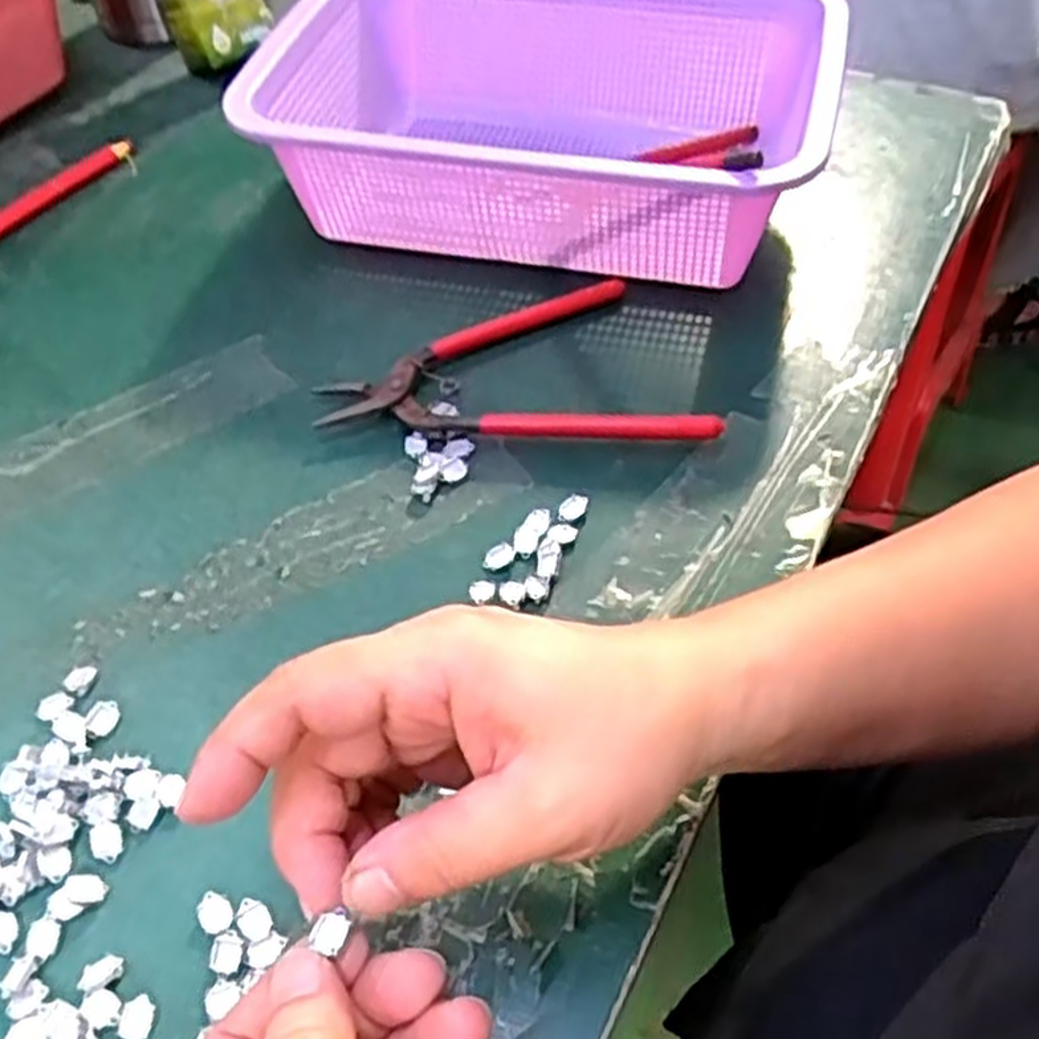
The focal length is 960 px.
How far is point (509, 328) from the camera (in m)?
0.414
